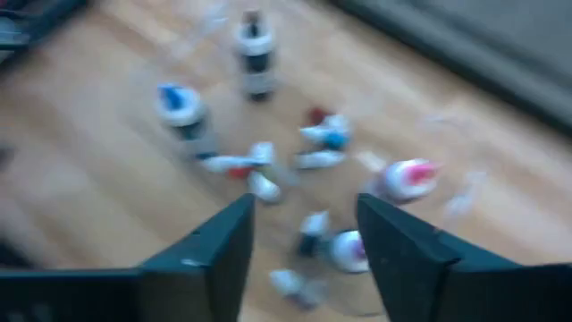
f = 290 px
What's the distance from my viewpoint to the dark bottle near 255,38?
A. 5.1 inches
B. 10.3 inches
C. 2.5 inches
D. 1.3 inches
B
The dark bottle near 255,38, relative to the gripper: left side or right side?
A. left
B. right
A
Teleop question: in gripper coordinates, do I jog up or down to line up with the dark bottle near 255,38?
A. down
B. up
B
